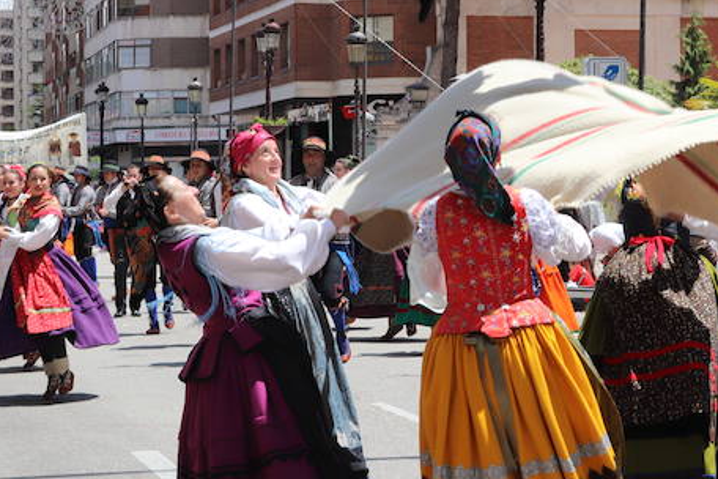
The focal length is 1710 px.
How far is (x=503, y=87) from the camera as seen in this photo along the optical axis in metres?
7.18

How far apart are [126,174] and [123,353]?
5.73 metres

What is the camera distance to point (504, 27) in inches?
2051

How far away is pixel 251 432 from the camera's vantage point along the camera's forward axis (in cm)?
723

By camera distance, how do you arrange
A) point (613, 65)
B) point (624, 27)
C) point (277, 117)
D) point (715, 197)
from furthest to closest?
1. point (277, 117)
2. point (624, 27)
3. point (613, 65)
4. point (715, 197)

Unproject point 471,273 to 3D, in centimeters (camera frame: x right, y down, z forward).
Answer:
(44, 13, 665)

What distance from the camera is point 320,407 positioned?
7357 mm

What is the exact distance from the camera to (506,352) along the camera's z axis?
21.6ft

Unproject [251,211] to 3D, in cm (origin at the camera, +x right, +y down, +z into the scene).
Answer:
(-48, -12, 764)

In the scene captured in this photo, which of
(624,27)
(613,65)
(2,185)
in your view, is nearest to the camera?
(2,185)

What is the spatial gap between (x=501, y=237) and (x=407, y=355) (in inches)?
433

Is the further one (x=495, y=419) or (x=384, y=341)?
(x=384, y=341)

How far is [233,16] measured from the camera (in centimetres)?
6261

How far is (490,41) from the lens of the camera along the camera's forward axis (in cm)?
5193

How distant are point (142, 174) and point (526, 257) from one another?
54.4 feet

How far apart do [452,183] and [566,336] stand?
0.76m

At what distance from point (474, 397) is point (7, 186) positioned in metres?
10.9

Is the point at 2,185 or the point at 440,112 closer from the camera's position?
the point at 440,112

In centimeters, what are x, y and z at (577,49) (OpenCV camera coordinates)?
(658, -573, 5115)

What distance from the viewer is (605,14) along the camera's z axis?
5097cm

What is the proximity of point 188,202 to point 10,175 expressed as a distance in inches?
384

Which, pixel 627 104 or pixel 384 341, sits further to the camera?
pixel 384 341

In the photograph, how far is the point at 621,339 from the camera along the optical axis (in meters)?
8.20
